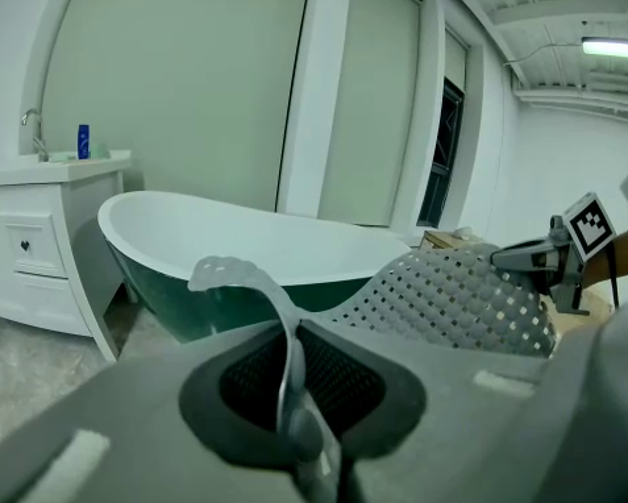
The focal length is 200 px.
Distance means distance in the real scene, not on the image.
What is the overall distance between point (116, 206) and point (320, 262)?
3.203ft

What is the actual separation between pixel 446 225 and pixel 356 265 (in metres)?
1.404

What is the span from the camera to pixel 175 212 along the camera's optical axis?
675 mm

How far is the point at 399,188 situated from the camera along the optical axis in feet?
4.876

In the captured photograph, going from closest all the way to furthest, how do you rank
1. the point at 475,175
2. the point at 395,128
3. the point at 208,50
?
the point at 208,50
the point at 395,128
the point at 475,175

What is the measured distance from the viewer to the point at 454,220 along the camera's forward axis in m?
1.805

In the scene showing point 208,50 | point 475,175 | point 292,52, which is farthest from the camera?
point 475,175

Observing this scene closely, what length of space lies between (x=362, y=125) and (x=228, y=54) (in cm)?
91.8

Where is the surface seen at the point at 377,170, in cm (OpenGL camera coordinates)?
(46.8, 57.3, -134.1)

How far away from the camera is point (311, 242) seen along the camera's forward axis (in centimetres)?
108.8

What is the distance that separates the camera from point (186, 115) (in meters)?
0.726

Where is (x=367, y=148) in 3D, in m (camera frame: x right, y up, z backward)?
(0.384, 0.694, -1.231)

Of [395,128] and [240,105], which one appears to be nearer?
[240,105]

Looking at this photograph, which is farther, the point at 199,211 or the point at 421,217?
the point at 421,217

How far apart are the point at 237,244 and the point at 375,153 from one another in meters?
1.103

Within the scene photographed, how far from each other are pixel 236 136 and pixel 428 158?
132.3 cm

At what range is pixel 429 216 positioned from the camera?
203.1 cm

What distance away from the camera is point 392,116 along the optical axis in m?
1.196

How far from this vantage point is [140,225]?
0.491 m

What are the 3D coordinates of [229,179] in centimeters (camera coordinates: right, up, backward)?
(-46.1, 38.8, -97.9)

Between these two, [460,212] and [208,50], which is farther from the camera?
[460,212]

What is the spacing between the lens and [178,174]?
2.773 feet

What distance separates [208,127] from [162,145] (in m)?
0.261
